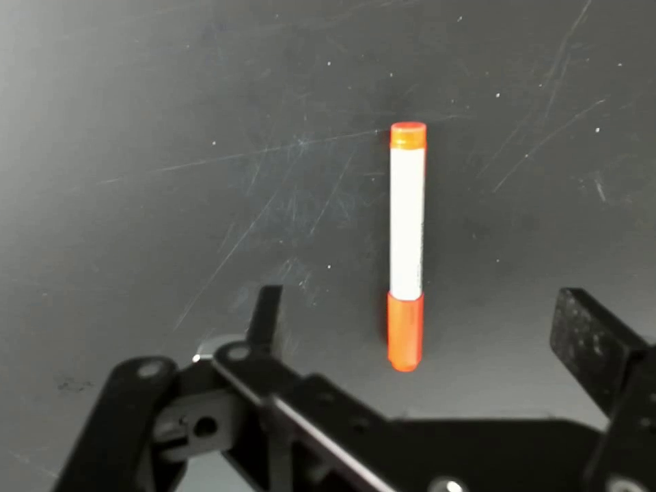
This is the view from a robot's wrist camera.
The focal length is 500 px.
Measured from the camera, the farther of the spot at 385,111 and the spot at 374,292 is the spot at 374,292.
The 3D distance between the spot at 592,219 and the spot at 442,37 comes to 0.13 meters.
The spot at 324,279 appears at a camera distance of 0.28 meters.
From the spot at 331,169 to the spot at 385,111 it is 0.04 meters.
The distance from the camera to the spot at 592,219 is 0.27 meters.
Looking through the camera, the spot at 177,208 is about 0.25 meters away.
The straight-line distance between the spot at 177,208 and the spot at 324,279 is 0.09 meters.
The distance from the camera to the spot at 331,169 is 0.25 meters.
